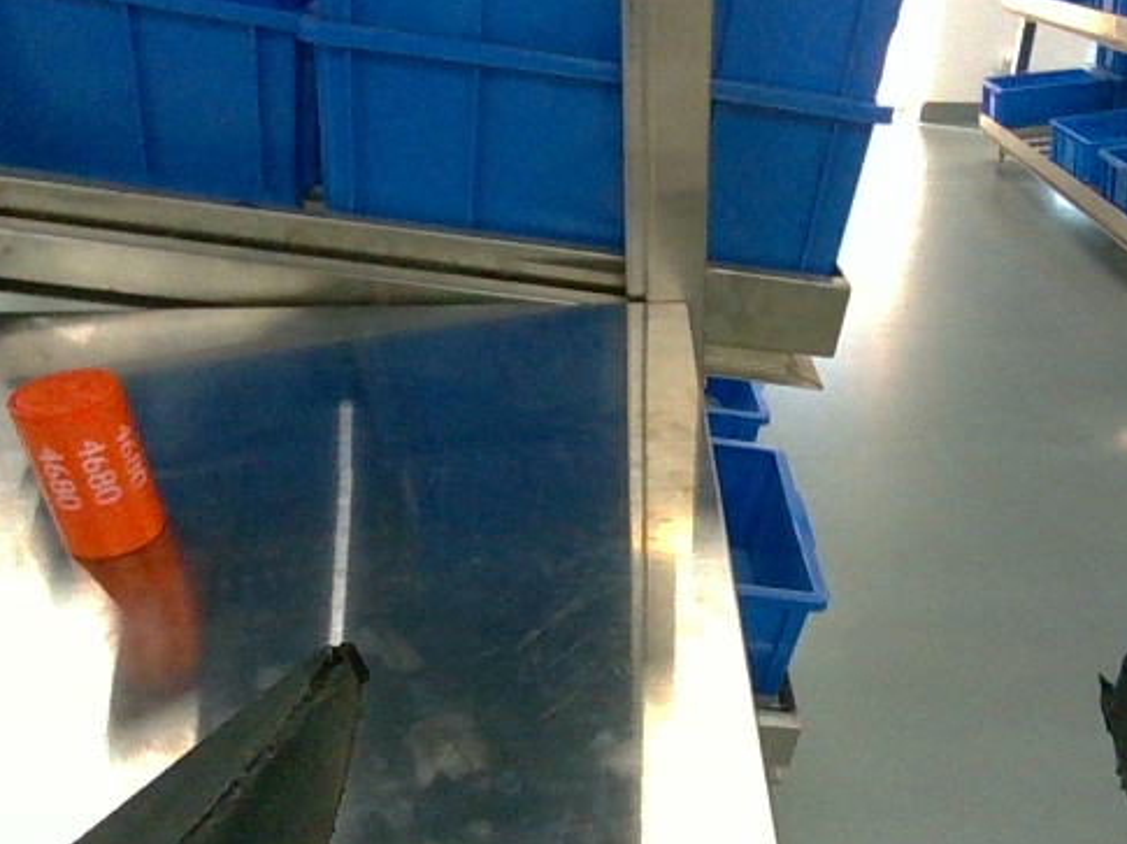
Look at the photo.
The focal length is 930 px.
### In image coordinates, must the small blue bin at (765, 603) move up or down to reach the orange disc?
up

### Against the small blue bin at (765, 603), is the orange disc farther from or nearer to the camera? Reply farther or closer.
closer

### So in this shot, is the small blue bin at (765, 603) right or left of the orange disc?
right

